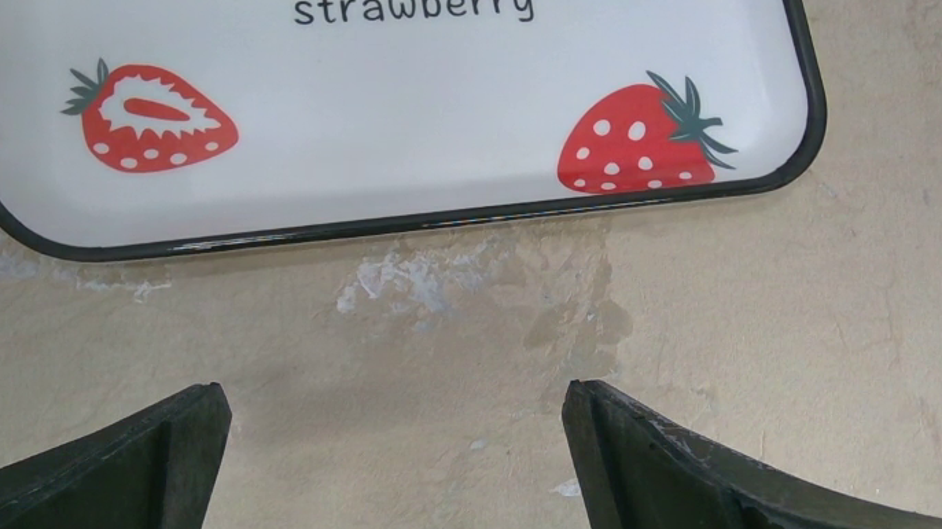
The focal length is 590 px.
the white strawberry-print tray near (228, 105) left or right of hand: Left.
